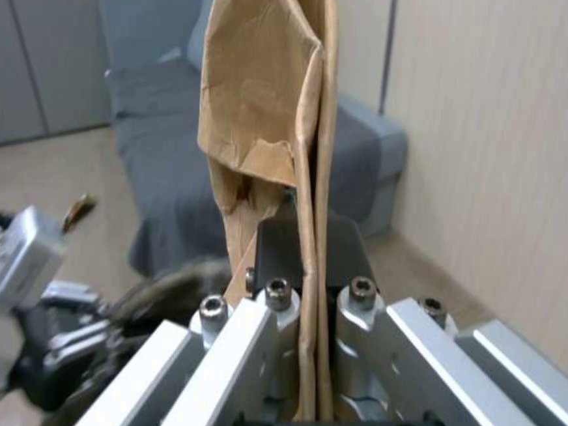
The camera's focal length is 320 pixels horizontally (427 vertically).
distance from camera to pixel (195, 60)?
about 151.9 cm
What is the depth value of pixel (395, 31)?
about 99.1 cm
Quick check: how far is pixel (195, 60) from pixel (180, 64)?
about 11.6 cm
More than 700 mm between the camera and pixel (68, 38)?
yes
